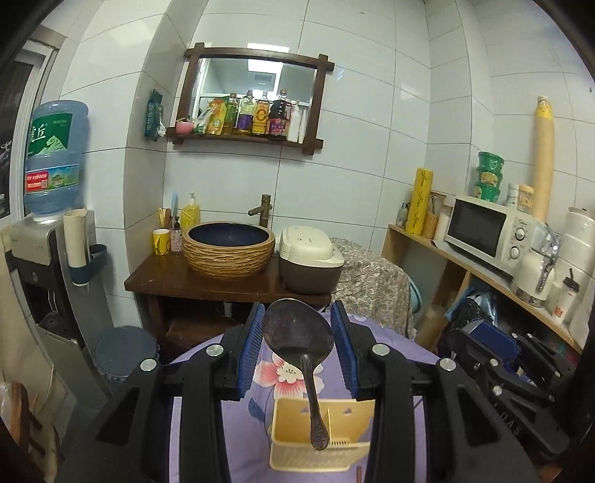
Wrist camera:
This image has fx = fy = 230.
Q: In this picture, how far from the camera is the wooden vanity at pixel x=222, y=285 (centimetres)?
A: I'd estimate 77.7 centimetres.
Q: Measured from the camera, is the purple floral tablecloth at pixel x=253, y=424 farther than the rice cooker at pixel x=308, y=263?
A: no
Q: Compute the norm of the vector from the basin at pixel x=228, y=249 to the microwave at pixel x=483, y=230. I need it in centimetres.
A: About 101.8 centimetres.
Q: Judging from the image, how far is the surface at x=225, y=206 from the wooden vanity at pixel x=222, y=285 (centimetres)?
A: Close to 48.5 centimetres.
